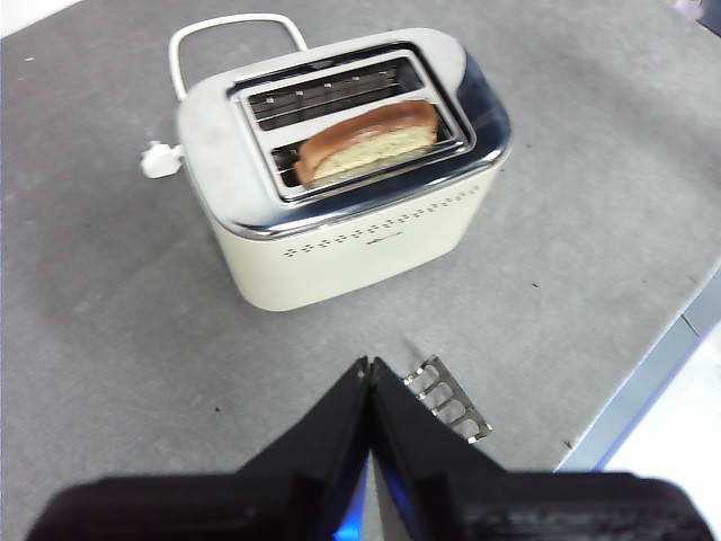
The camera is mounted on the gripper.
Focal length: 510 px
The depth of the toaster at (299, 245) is 37.4 cm.
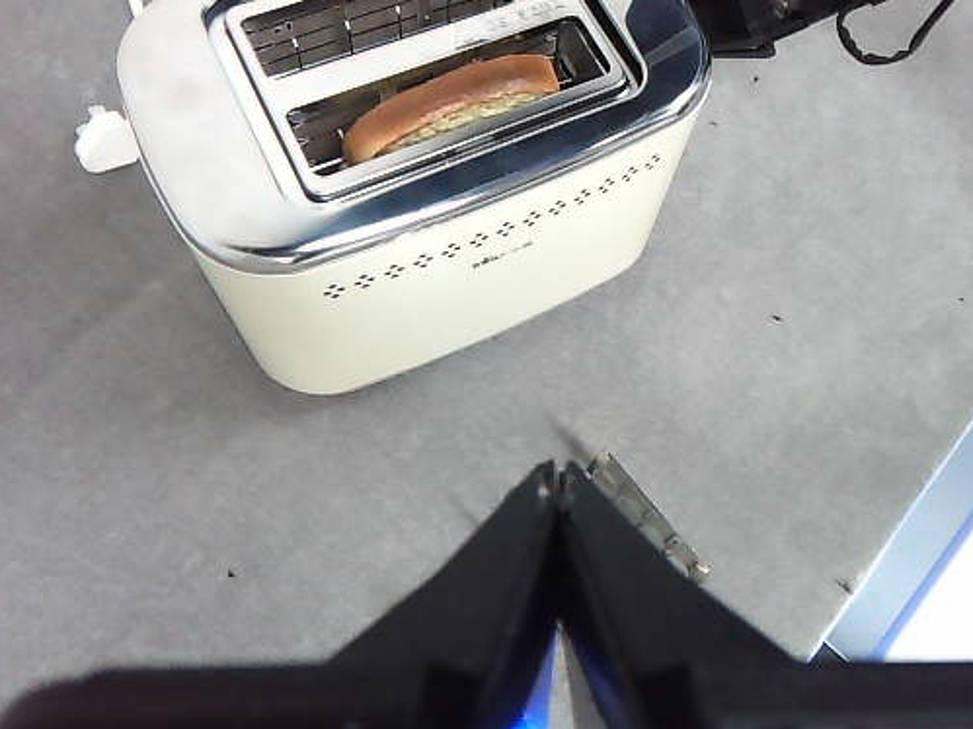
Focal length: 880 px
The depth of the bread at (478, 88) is 36.5 cm.
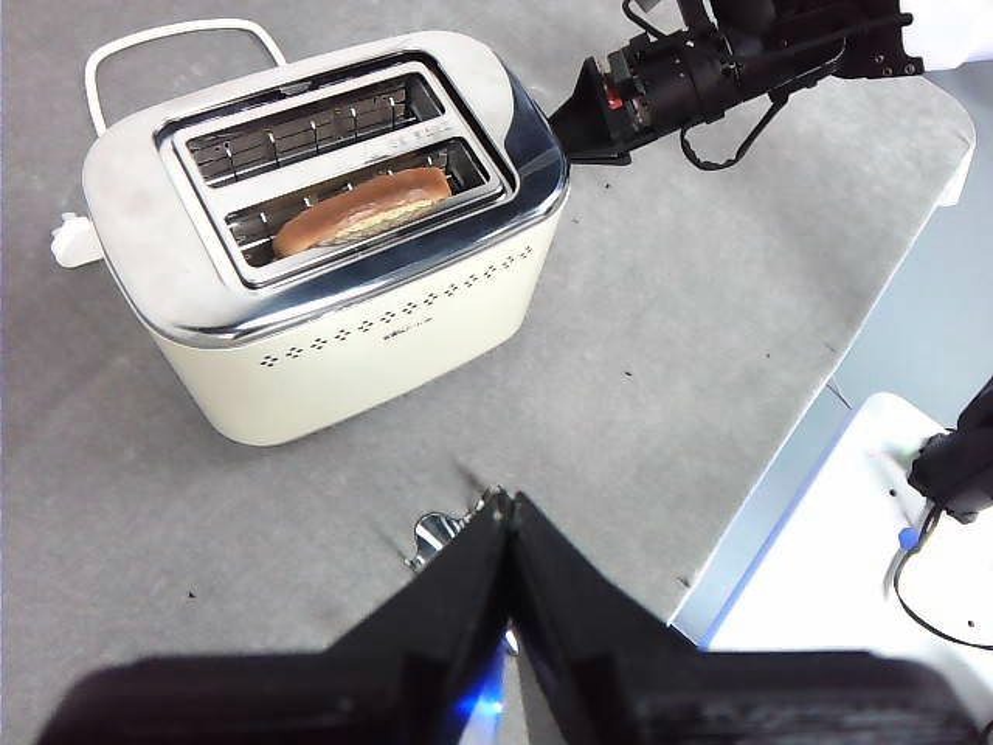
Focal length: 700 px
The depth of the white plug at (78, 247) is 52.6 cm.
